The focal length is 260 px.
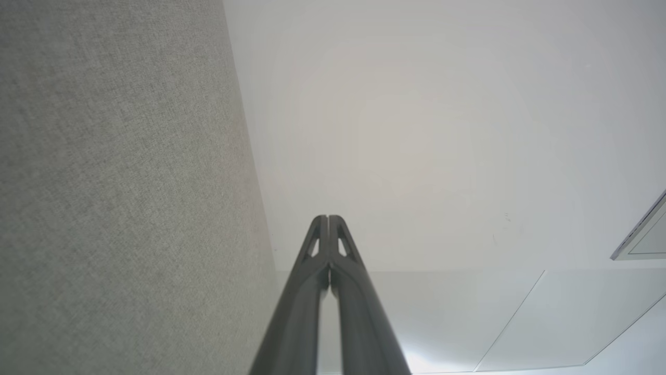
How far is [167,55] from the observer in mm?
200

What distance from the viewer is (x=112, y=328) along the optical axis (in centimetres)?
15.1

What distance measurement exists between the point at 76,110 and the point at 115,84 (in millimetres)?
32

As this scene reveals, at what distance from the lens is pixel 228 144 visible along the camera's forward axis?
308 millimetres

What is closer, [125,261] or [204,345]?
[125,261]

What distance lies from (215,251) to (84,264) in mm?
140

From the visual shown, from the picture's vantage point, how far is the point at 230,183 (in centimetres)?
31.3

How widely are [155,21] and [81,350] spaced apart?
0.727 ft

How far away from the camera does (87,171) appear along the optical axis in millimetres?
135

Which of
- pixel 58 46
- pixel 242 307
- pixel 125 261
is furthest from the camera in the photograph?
pixel 242 307

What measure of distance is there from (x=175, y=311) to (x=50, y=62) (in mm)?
190

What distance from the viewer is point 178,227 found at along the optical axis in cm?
21.1

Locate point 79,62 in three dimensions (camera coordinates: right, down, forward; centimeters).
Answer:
(-13.6, -6.2, 13.0)

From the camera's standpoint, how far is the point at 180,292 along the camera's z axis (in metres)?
0.213

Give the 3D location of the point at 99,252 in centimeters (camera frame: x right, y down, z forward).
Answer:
(-13.5, 4.3, 14.2)

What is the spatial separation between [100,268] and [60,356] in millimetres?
46

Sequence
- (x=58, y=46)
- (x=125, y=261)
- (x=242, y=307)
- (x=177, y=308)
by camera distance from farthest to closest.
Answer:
1. (x=242, y=307)
2. (x=177, y=308)
3. (x=125, y=261)
4. (x=58, y=46)

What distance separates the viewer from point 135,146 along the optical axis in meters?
0.169

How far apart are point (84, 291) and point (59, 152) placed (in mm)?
76

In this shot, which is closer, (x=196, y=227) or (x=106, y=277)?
(x=106, y=277)

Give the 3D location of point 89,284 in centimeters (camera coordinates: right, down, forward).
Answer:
(-13.6, 5.9, 13.6)

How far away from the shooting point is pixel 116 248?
153 mm

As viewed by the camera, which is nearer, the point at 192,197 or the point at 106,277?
the point at 106,277
